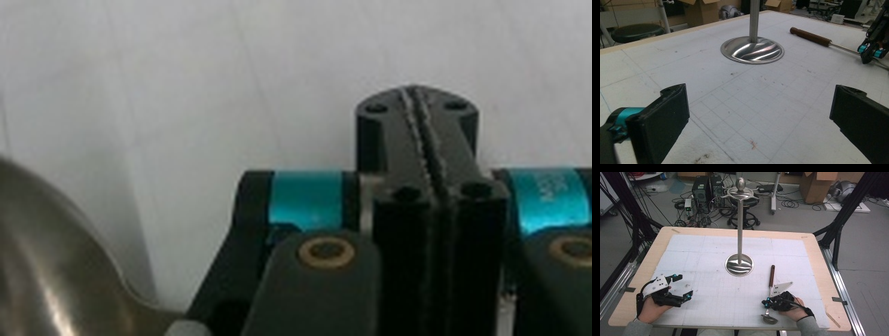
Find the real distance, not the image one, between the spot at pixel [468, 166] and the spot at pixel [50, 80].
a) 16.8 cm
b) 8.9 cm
b) 8.9 cm
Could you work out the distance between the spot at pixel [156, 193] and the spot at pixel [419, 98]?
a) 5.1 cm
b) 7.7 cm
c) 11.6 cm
a) 5.1 cm
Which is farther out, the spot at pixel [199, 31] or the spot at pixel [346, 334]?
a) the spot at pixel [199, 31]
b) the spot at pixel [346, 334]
a) the spot at pixel [199, 31]
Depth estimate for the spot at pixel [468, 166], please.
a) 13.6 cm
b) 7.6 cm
b) 7.6 cm
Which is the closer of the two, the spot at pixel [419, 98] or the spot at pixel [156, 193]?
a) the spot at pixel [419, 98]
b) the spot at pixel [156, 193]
a) the spot at pixel [419, 98]
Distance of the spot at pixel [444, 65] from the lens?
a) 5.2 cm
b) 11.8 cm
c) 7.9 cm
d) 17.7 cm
b) 11.8 cm
